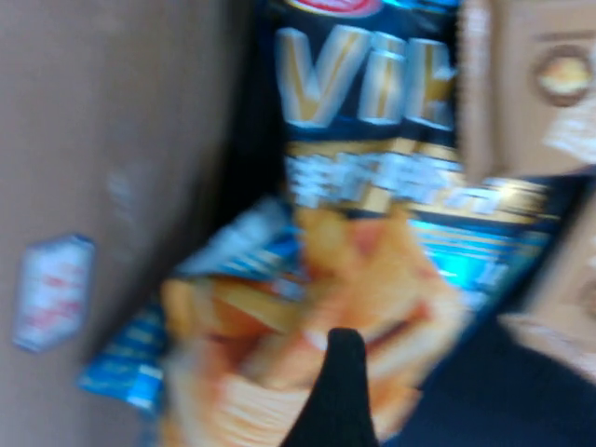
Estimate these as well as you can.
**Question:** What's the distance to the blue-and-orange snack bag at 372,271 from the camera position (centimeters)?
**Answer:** The blue-and-orange snack bag at 372,271 sits about 19.3 cm away.

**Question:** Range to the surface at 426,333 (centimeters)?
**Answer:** 20.2 cm.

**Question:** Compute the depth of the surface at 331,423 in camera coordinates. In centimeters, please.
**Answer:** Roughly 7.7 cm.

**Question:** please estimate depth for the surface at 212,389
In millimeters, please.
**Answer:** 194 mm.

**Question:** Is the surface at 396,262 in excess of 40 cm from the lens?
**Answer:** nope

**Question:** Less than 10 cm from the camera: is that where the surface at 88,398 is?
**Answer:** nope

